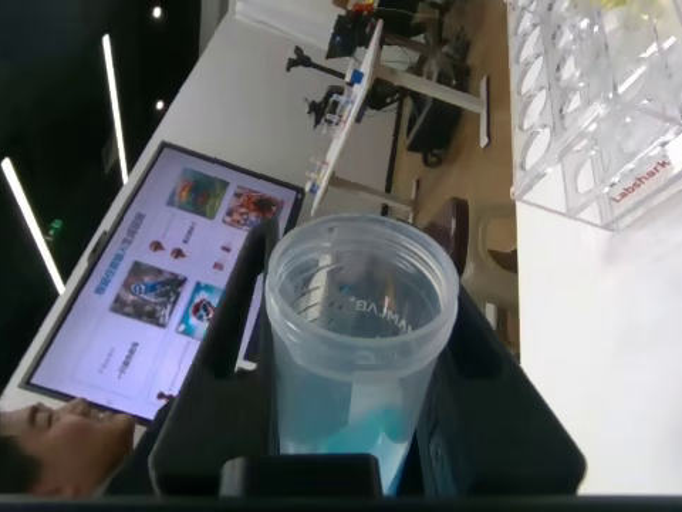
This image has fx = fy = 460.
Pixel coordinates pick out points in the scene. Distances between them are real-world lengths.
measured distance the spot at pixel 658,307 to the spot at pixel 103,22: 5096 mm.
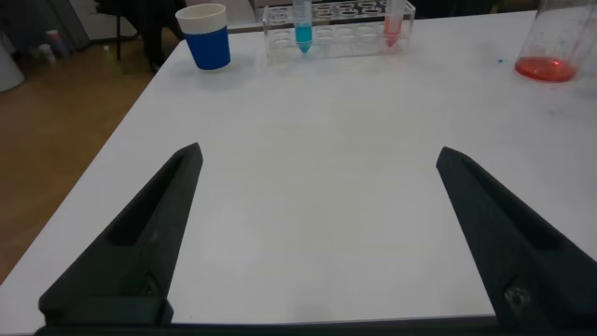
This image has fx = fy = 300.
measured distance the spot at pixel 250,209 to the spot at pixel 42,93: 2574 mm.
